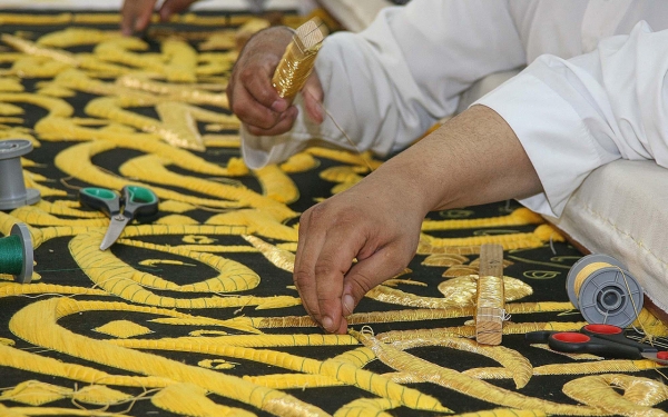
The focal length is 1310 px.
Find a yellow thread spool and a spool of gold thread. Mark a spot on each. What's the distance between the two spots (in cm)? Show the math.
Yellow thread spool: at (298, 60), depth ≈ 138.0 cm
Spool of gold thread: at (490, 296), depth ≈ 129.3 cm
Gap in the image plane ≈ 30.9 cm
Depth gap = 138.0 − 129.3 = 8.7 cm
Distance = √(gap in the image plane² + depth gap²) = √(30.9² + 8.7²) = 32.1 cm
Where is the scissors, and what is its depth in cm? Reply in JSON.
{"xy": [114, 205], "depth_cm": 150.2}
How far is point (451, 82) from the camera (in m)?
1.767
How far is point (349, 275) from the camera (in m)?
1.243
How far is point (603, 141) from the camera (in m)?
1.387
